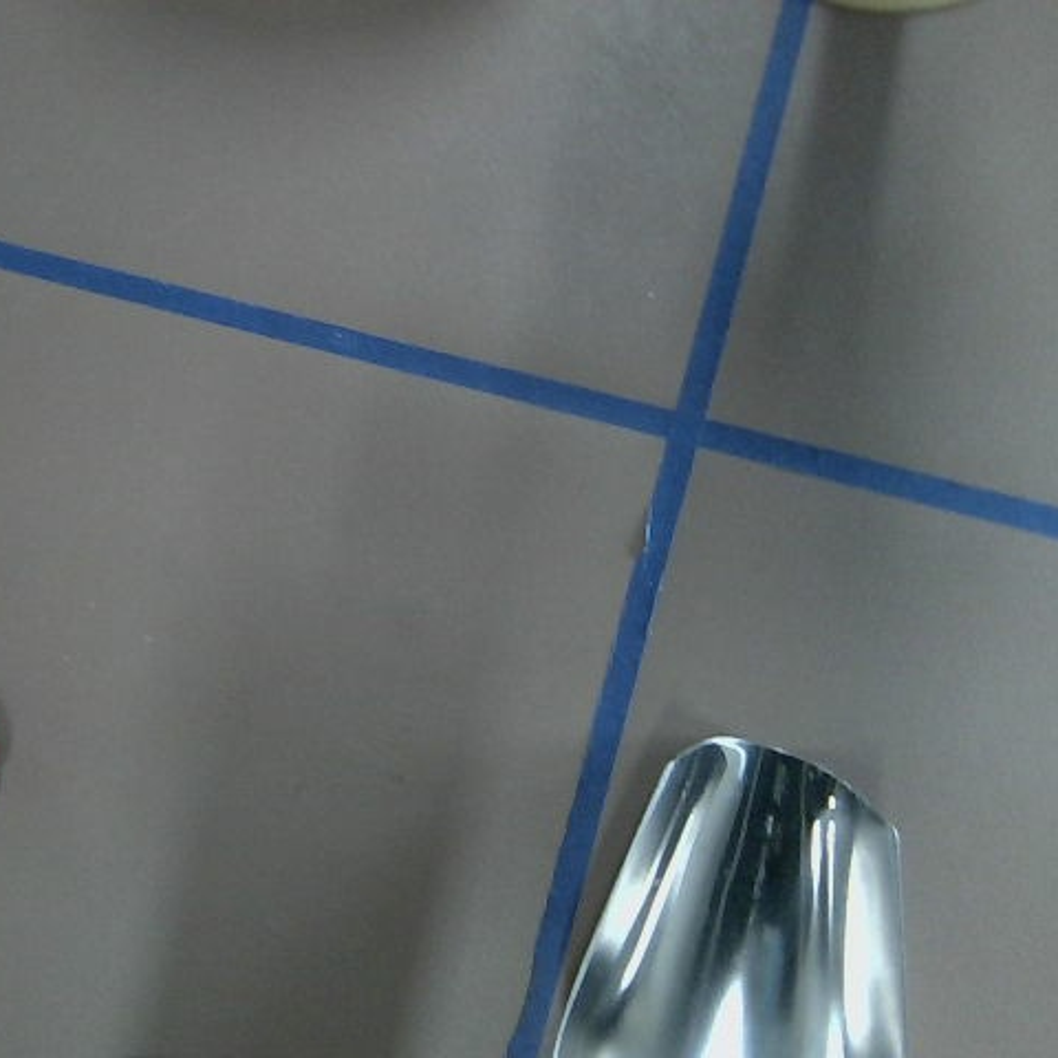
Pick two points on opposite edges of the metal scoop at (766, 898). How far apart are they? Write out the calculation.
True size ≈ 9.1 cm
Edges: (611, 898), (898, 898)
Size in pixels = 898 − 611 = 287 px
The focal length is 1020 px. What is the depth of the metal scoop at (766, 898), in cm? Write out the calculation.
Distance = focal length × true size ÷ size in pixels = 1020 × 9.1 ÷ 287 = 32.3 cm
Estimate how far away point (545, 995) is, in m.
0.34
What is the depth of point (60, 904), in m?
0.36
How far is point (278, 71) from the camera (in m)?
0.40
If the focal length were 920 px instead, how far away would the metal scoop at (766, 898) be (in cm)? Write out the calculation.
Distance = focal length × true size ÷ size in pixels = 920 × 9.1 ÷ 287 = 29.2 cm
